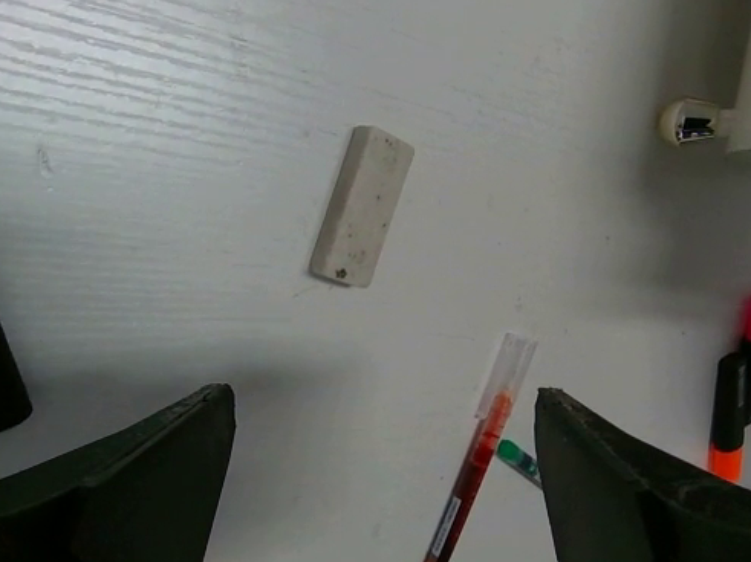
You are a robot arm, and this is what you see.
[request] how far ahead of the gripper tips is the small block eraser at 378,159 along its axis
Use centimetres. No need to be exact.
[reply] 10
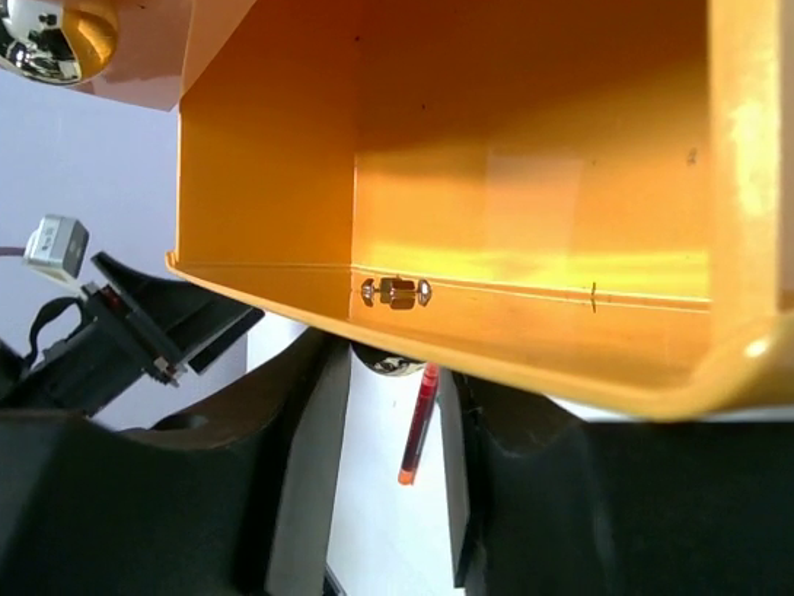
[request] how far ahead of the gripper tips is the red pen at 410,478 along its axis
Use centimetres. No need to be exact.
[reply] 5
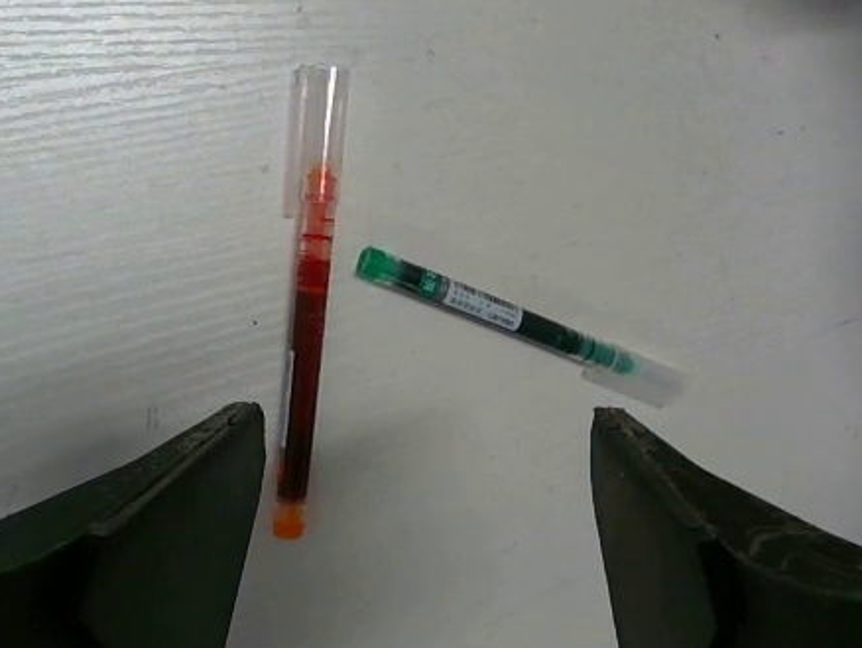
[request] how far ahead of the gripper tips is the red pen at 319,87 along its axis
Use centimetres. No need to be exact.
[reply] 12
